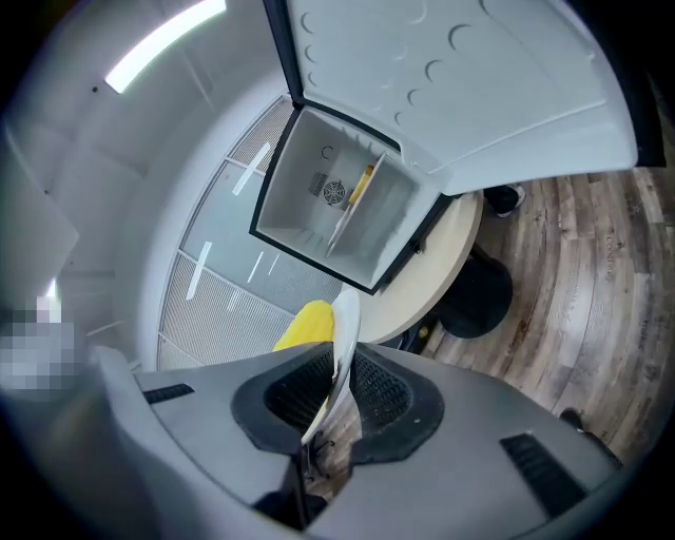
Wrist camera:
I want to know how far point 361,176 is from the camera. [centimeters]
53.7cm.
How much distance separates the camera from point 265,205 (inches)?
16.4in.
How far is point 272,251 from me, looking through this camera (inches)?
57.0in.
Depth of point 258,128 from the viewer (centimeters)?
138.2cm.
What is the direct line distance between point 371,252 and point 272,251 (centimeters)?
112.3cm.
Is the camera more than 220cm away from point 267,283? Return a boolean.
False
